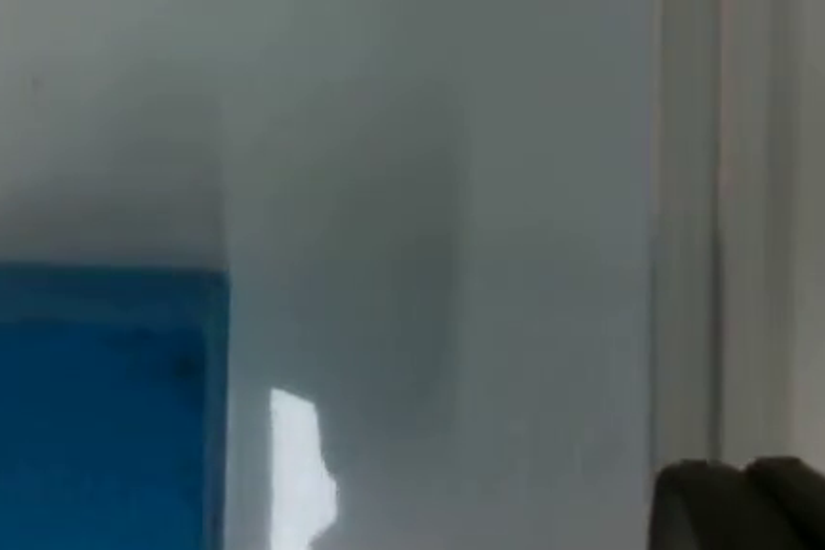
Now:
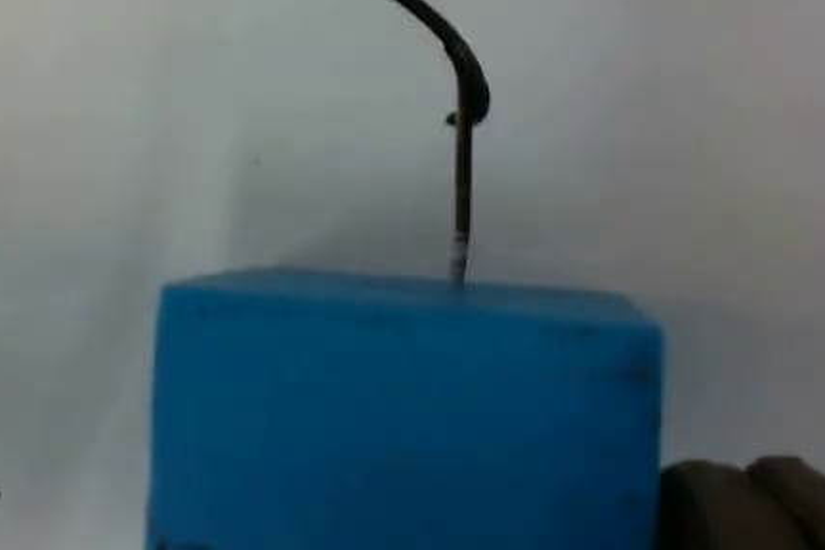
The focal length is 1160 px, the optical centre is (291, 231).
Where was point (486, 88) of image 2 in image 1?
out of view
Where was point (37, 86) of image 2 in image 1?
out of view
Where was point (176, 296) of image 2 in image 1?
moved
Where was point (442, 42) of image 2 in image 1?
out of view
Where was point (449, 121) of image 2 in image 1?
out of view
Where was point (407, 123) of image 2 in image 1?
out of view
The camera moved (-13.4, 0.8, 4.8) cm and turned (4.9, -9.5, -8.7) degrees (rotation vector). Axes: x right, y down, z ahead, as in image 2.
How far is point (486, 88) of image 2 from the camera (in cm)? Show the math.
In image 1: out of view, so can't triangulate
Depth by eye ≈ 16.2 cm
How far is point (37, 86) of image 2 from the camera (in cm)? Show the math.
In image 1: out of view, so can't triangulate
Depth by eye ≈ 17.5 cm
